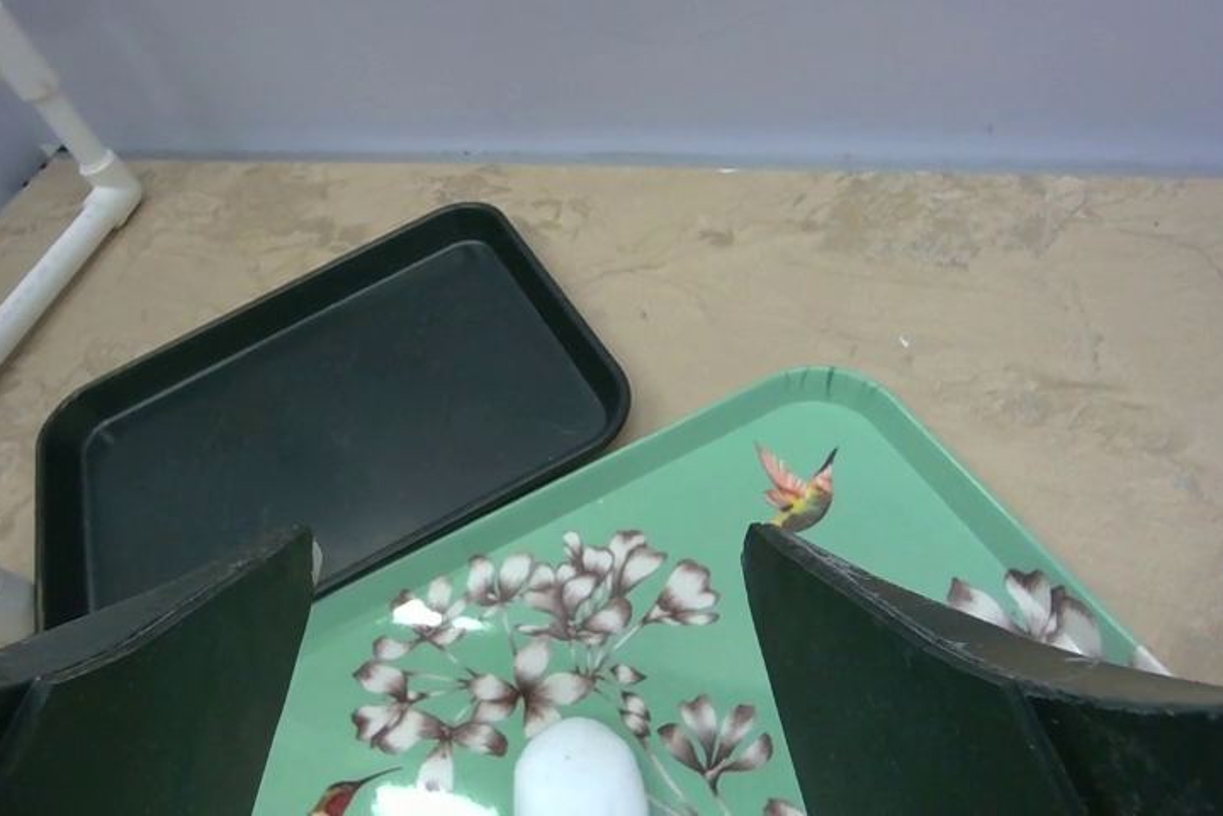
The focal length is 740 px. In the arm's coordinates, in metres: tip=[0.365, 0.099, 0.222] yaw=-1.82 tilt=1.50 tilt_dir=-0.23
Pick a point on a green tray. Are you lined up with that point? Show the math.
Green tray: at (464, 646)
Spot straight below the gripper: (645, 774)
Error right in the picture ≈ -0.081 m
Error up in the picture ≈ 0.064 m
Picture right, in the arm's axes = (cos(yaw), sin(yaw)) = (cos(-1.82), sin(-1.82)) = (-0.247, -0.969)
Picture up, in the arm's axes = (-sin(yaw), cos(yaw)) = (0.969, -0.247)
Move = error right × picture right + error up × picture up = -0.081 × (-0.247, -0.969) + 0.064 × (0.969, -0.247) = (0.082, 0.063) m
Target = tip + move = (0.365, 0.099) + (0.082, 0.063) = (0.447, 0.162) m
Distance to move = √(0.082² + 0.063²) = 0.103 m
Lined up (within 0.02 m)? 0.103 ≥ 0.02, so no
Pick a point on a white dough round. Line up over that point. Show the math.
White dough round: at (578, 774)
Spot straight below the gripper: (645, 774)
Error right in the picture ≈ -0.025 m
Error up in the picture ≈ 0.000 m
Picture right, in the arm's axes = (cos(yaw), sin(yaw)) = (cos(-1.82), sin(-1.82)) = (-0.247, -0.969)
Picture up, in the arm's axes = (-sin(yaw), cos(yaw)) = (0.969, -0.247)
Move = error right × picture right + error up × picture up = -0.025 × (-0.247, -0.969) + 0.000 × (0.969, -0.247) = (0.006, 0.024) m
Target = tip + move = (0.365, 0.099) + (0.006, 0.024) = (0.371, 0.123) m
Distance to move = √(0.006² + 0.024²) = 0.025 m
Already lined up (within 0.02 m)? 0.025 ≥ 0.02, so no
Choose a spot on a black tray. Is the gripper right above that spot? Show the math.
Black tray: at (393, 395)
Spot straight below the gripper: (645, 774)
Error right in the picture ≈ -0.135 m
Error up in the picture ≈ 0.228 m
Picture right, in the arm's axes = (cos(yaw), sin(yaw)) = (cos(-1.82), sin(-1.82)) = (-0.247, -0.969)
Picture up, in the arm's axes = (-sin(yaw), cos(yaw)) = (0.969, -0.247)
Move = error right × picture right + error up × picture up = -0.135 × (-0.247, -0.969) + 0.228 × (0.969, -0.247) = (0.254, 0.074) m
Target = tip + move = (0.365, 0.099) + (0.254, 0.074) = (0.619, 0.173) m
Distance to move = √(0.254² + 0.074²) = 0.265 m
Lined up (within 0.02 m)? 0.265 ≥ 0.02, so no
